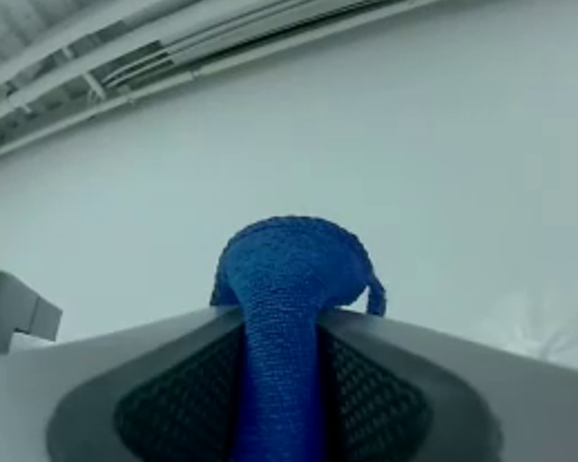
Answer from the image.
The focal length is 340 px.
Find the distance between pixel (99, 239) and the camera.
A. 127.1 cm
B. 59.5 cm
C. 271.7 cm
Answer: A
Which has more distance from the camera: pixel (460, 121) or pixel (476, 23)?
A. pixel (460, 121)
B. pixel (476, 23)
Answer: B
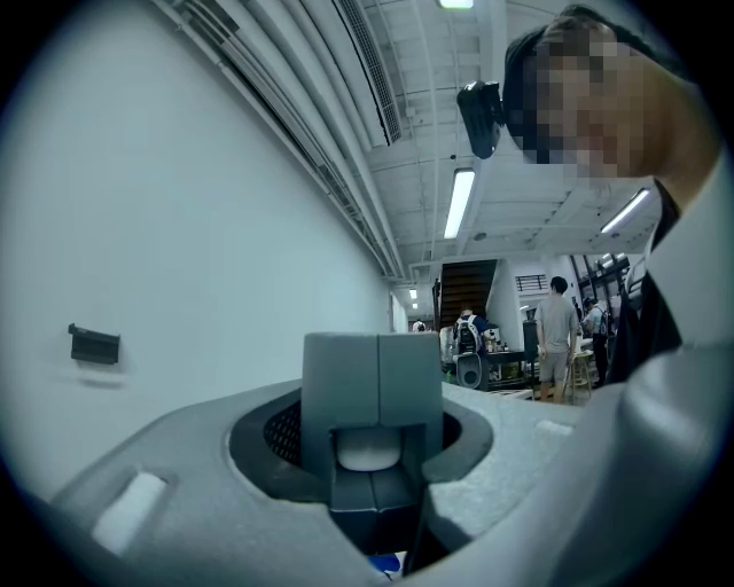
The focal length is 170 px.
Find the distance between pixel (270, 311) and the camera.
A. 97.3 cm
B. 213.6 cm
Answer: A
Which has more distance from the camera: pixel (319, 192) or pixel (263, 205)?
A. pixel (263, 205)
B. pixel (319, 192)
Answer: B
